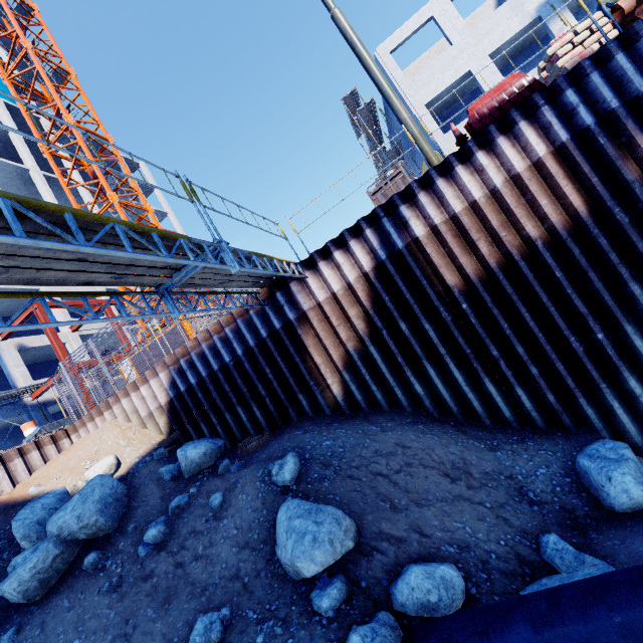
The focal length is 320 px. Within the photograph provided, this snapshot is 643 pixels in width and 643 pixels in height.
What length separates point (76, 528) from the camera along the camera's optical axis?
7.00m

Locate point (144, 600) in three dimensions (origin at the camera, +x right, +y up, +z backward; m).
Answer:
(-3.16, -4.97, -5.73)

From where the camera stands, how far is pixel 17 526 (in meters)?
7.75

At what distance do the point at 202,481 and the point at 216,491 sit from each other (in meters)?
0.69

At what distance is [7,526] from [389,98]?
15.9 metres

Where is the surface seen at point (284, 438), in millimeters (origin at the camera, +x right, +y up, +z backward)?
(-981, -3132, -8602)

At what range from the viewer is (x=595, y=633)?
3.17 metres

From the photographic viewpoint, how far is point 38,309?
17609 mm

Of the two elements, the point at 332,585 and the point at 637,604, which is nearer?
the point at 637,604

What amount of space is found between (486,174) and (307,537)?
8.16m

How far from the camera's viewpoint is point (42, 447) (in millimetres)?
11344

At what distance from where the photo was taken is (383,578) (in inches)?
192

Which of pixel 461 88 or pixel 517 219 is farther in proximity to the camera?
pixel 461 88

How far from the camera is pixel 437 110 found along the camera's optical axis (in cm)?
2189

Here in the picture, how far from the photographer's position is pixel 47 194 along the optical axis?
27.3 metres

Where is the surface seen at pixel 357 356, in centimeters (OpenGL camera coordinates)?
(96, -93, -864)

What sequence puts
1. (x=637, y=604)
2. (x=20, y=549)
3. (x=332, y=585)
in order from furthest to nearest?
(x=20, y=549) > (x=332, y=585) > (x=637, y=604)

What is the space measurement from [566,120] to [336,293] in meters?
6.34

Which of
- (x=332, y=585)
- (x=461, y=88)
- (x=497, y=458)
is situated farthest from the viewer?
(x=461, y=88)

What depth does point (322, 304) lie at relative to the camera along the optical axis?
346 inches

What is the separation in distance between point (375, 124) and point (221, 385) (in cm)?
2745

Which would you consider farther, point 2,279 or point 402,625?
point 402,625

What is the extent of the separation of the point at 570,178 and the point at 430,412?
620 centimetres
